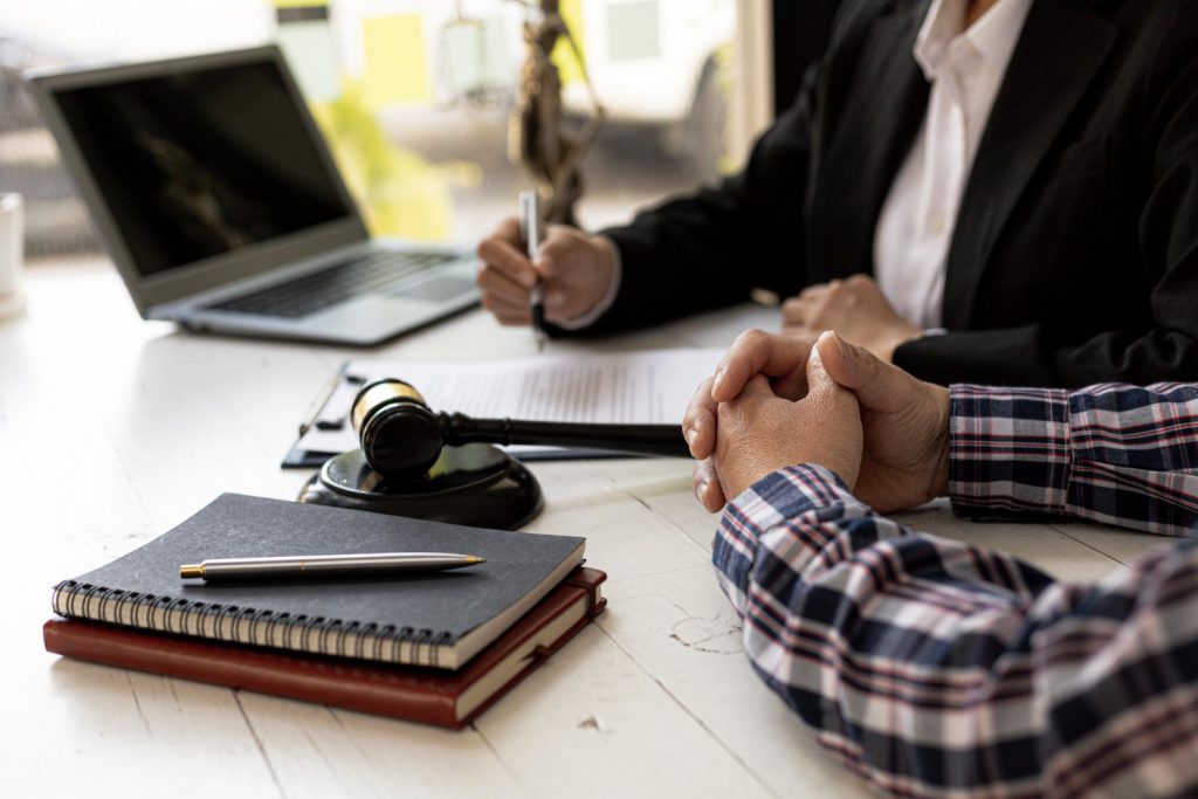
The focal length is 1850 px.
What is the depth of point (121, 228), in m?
1.424
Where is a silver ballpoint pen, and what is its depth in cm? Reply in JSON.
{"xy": [325, 564], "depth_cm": 85.0}
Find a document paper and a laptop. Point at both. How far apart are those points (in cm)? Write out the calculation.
Document paper: at (528, 391), depth ≈ 118.7 cm
Laptop: at (238, 204), depth ≈ 152.9 cm
Gap across the image ≈ 29.6 cm
Depth gap = 152.9 - 118.7 = 34.2 cm
Distance = √(gap across the image² + depth gap²) = √(29.6² + 34.2²) = 45.2 cm
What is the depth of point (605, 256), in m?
1.359
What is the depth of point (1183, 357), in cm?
104.1
